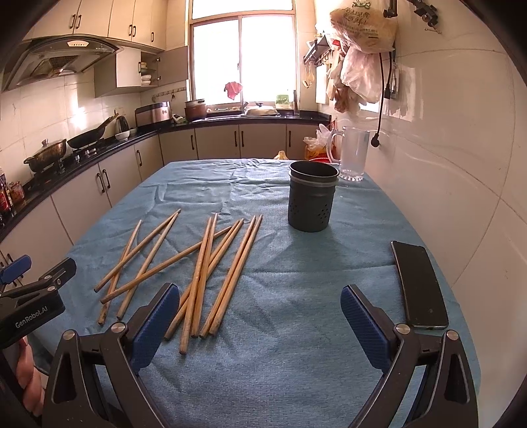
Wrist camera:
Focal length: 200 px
Suppose the image is mirrored so that its left and right trade places. Is the black phone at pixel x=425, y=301 then on the left or right side?
left
If the black phone were knocked straight sideways toward the farther of the photo's left and right edges, which edge would it head for, left or right?
left
